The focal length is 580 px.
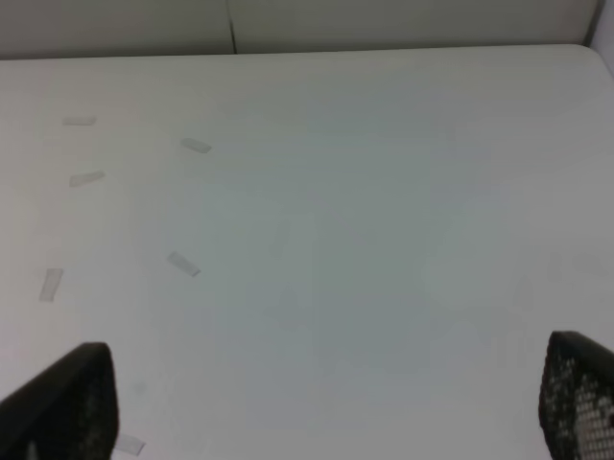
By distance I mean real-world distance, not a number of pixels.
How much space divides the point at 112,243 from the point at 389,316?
0.230 metres

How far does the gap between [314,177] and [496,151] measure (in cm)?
17.2

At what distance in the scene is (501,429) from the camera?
14.36 inches

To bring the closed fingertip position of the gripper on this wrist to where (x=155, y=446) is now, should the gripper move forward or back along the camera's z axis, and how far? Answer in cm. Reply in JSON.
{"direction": "forward", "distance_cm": 24.4}

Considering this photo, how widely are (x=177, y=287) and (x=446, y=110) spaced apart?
32.3 cm

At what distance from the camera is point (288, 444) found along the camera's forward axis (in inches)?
14.29

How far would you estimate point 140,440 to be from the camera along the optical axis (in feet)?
1.206

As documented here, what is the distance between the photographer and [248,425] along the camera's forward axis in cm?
37.2

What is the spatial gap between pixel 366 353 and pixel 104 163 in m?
0.306

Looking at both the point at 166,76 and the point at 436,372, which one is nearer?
the point at 436,372

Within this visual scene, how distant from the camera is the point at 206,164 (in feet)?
1.775

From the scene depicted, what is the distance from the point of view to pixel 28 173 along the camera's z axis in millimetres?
534

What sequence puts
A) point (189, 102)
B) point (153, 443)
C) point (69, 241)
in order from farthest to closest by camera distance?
point (189, 102) > point (69, 241) > point (153, 443)

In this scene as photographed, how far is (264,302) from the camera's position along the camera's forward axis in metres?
0.436

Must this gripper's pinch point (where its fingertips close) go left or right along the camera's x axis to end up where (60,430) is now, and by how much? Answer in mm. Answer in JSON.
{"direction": "left", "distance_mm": 40}

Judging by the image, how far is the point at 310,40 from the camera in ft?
2.184

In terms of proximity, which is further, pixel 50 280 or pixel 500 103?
pixel 500 103

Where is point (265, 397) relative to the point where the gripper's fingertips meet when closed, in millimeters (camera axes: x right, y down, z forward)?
(-31, 79, 264)

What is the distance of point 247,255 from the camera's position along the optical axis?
46.8 cm

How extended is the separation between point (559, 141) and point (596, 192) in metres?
0.071

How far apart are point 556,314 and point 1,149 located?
1.660ft

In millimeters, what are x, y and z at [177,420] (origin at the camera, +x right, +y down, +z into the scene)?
(-84, 121, 376)

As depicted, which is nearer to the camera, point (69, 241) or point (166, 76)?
point (69, 241)

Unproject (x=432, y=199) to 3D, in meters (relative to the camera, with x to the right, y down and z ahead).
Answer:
(0.106, -0.027, 0.505)

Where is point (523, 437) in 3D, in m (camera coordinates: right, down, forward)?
(0.131, 0.127, 0.361)

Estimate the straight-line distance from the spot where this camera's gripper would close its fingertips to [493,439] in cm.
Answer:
28.3

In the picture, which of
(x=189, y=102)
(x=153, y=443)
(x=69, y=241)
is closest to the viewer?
(x=153, y=443)
